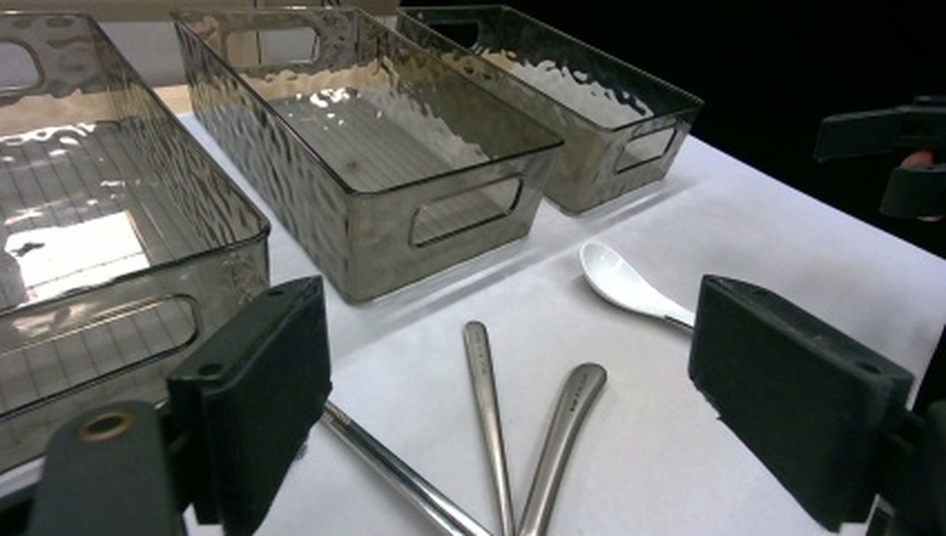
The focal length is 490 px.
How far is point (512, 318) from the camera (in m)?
0.290
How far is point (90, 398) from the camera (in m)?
0.179
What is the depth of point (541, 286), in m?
0.317
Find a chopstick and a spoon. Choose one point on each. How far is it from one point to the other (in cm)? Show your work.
Chopstick: at (391, 470), depth ≈ 20.6 cm
Spoon: at (625, 284), depth ≈ 33.0 cm
Difference across the image ≈ 15.8 cm
Depth difference = 33.0 - 20.6 = 12.4 cm
Distance = √(difference across the image² + depth difference²) = √(15.8² + 12.4²) = 20.1 cm
